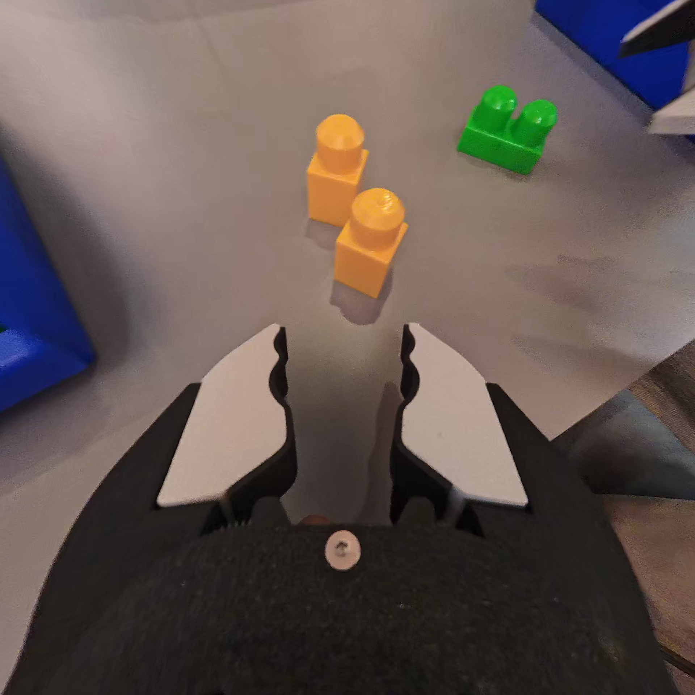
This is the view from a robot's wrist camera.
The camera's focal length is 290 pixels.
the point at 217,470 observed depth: 0.066 m.
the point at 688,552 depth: 0.208 m.
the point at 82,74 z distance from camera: 0.243 m.
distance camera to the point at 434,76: 0.286 m.
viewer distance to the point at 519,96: 0.285 m.
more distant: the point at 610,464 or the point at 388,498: The point at 610,464.
